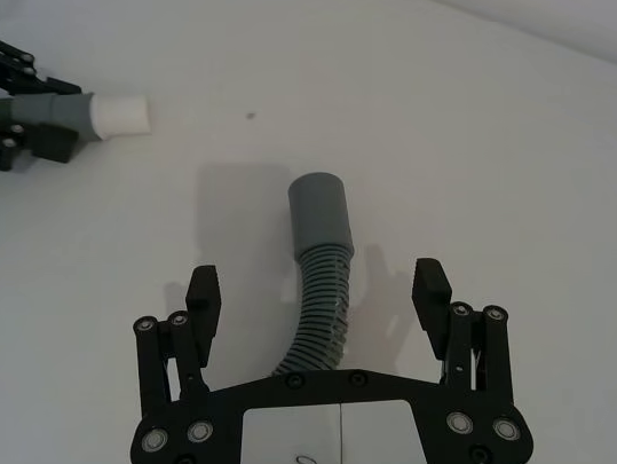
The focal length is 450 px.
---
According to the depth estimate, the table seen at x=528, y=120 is 242 mm from the camera.
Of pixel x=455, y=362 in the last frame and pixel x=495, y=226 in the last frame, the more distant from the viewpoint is pixel x=495, y=226 in the last frame.
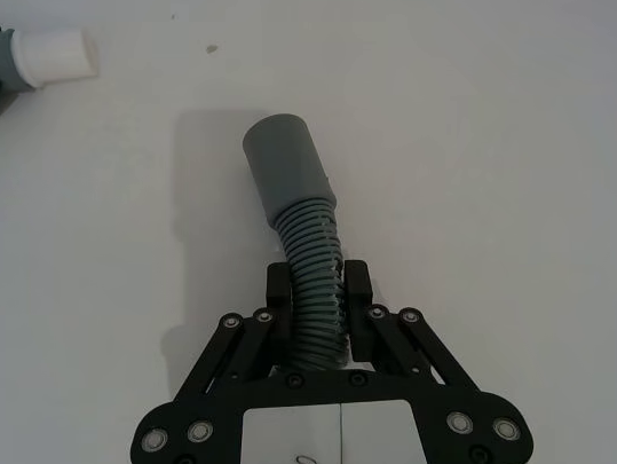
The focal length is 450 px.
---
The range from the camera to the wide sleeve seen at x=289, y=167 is 167 mm.
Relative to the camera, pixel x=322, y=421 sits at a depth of 103 mm.
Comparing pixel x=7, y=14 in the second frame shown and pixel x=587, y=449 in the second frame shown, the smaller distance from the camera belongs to pixel x=587, y=449 in the second frame shown.
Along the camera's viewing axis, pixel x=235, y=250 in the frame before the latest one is 218 mm out.
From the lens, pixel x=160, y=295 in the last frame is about 162 mm away.
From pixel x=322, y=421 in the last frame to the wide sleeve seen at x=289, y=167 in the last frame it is 93 mm.
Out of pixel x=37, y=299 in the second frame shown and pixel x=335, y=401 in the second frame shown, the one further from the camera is pixel x=37, y=299 in the second frame shown.
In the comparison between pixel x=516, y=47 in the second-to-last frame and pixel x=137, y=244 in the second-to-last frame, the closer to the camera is pixel x=137, y=244 in the second-to-last frame.
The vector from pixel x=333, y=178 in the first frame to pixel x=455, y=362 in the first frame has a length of 94 mm.
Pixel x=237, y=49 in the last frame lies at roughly 200 mm from the camera.
